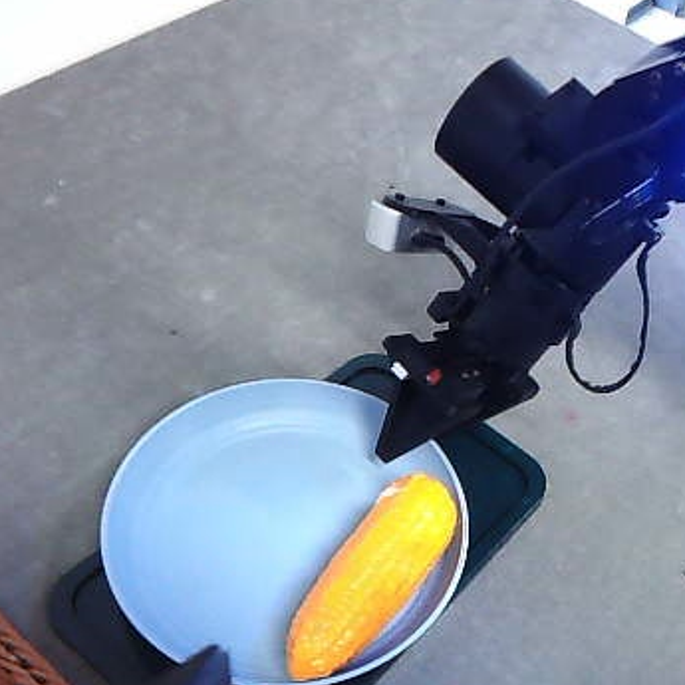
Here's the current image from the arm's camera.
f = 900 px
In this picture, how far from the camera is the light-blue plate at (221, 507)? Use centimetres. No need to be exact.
54
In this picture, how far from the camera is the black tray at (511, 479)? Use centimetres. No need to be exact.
58
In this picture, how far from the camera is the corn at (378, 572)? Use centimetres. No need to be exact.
49
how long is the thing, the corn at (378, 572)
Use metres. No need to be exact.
0.14
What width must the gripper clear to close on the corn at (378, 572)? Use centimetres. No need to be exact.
5
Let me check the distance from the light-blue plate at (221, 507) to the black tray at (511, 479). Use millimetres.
181
